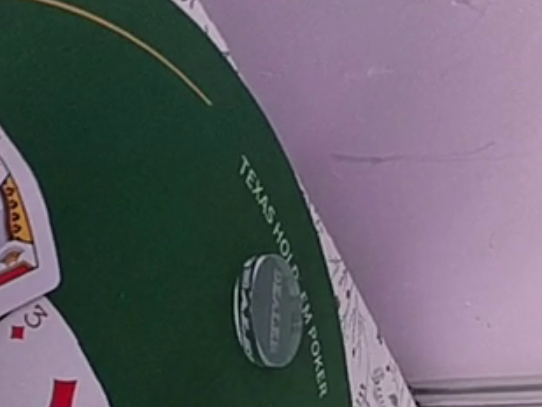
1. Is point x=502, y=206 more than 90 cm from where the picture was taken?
Nope.
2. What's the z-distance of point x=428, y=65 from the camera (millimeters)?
383 mm.
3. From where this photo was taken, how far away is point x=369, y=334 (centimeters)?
47.7 cm.
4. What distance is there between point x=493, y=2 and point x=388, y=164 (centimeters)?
15.5 cm.
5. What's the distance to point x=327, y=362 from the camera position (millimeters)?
385 mm.
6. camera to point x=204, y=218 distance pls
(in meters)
0.279 m.
